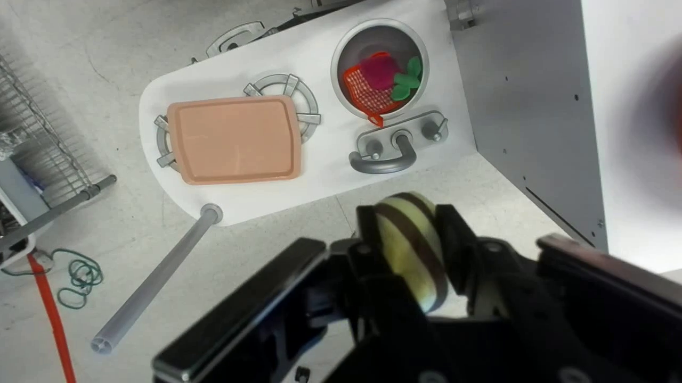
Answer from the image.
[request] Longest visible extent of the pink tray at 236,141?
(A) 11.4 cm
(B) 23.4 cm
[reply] B
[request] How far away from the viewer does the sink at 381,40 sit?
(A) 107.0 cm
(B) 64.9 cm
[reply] B
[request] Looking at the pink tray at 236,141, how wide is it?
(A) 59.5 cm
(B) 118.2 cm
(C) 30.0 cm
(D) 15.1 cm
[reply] D
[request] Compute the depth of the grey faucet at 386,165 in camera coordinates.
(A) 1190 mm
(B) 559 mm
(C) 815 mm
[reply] B
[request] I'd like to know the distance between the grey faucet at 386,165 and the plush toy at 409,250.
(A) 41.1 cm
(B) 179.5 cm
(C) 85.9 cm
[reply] A
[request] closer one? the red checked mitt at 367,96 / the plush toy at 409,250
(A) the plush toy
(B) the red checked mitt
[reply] A
